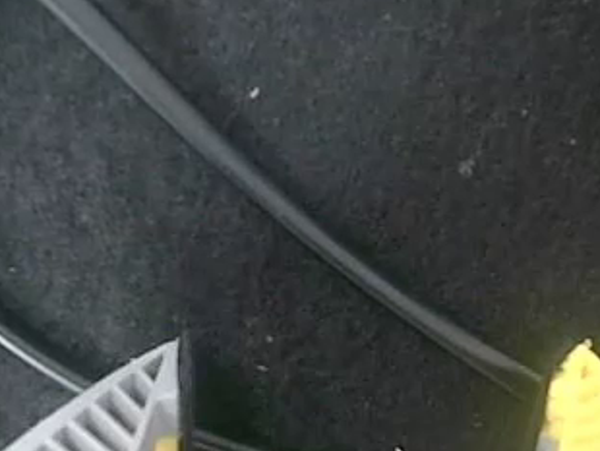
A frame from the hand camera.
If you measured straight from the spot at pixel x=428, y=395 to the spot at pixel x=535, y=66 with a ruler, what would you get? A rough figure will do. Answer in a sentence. Measured in 3D, the distance from the spot at pixel x=428, y=395 to the spot at pixel x=535, y=66 is 5 cm.
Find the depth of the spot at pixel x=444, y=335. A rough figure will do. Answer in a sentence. Looking through the camera, the spot at pixel x=444, y=335 is about 13 cm away.
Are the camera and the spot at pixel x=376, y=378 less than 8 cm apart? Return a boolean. False
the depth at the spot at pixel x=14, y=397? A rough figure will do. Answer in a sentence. The camera is separated from the spot at pixel x=14, y=397 by 12 cm.
